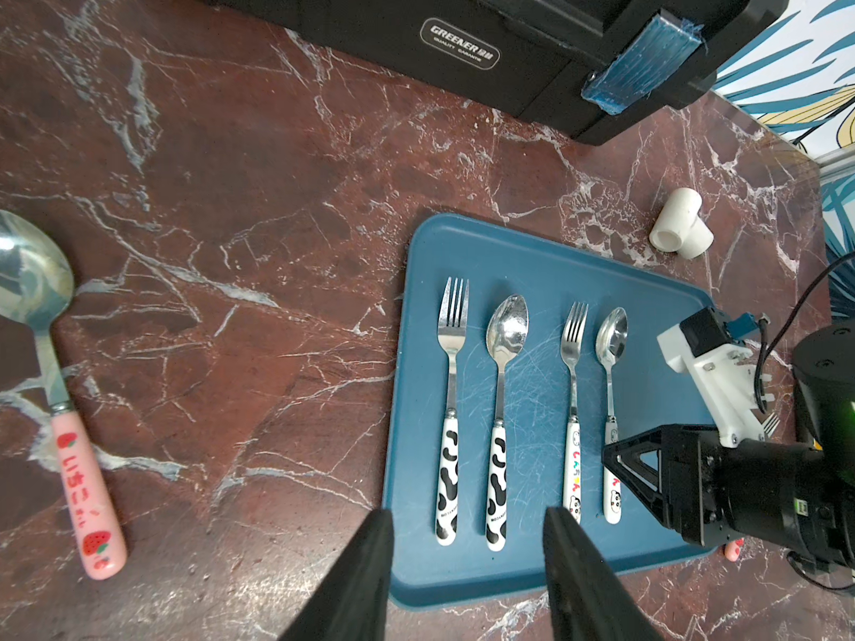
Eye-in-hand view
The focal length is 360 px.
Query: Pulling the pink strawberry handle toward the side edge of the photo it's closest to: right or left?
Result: left
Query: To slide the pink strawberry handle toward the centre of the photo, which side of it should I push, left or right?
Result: left
